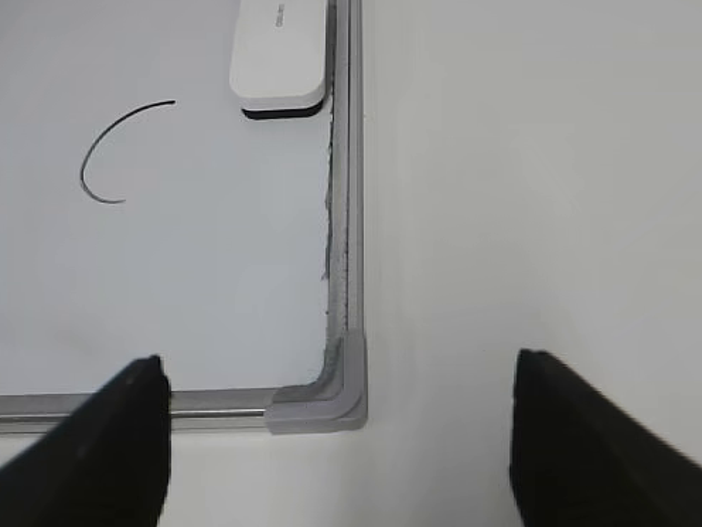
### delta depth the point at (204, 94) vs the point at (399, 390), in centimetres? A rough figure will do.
13cm.

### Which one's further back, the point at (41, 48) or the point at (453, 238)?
The point at (41, 48).

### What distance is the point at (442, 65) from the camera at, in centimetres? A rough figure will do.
48cm.

